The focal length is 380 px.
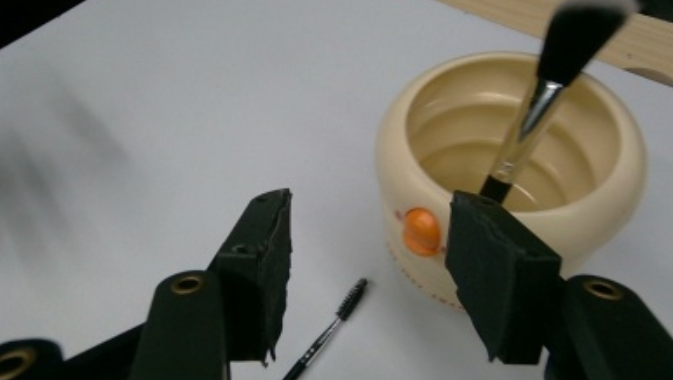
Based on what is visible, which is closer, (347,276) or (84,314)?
(347,276)

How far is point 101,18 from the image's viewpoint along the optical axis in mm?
440

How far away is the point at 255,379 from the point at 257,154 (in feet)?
0.51

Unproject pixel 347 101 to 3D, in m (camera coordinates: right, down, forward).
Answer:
(0.009, -0.069, 0.299)

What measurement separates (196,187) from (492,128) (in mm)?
208

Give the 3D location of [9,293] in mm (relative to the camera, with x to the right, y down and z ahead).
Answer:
(-236, 75, 268)

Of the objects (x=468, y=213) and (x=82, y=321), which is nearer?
(x=468, y=213)

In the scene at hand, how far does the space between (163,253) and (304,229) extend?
102 mm

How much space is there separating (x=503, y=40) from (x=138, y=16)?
38.8 cm

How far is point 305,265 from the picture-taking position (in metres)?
0.24

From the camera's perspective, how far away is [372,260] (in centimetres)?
22.9

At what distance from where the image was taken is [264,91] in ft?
1.06

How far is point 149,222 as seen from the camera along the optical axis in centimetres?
27.6

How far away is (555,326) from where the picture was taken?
0.07 m

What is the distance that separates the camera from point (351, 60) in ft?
1.06

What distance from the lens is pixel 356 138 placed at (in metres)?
0.28

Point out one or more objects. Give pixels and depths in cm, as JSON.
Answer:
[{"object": "wand", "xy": [321, 339], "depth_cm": 21.1}, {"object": "pot", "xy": [588, 220], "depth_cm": 12.9}]

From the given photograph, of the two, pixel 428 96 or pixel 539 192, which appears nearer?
pixel 428 96
